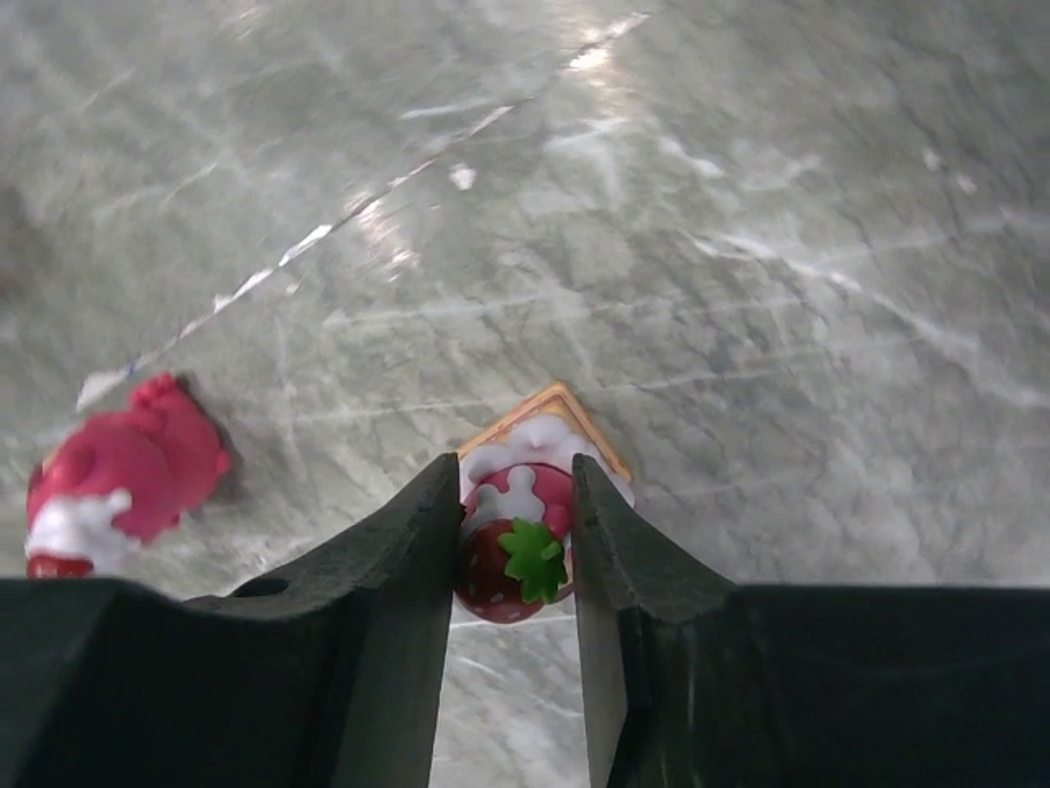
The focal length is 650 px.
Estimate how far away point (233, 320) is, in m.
0.197
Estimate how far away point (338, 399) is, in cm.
20.0
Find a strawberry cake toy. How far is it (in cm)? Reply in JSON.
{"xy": [140, 467], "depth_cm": 16.9}
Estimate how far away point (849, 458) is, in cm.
18.5
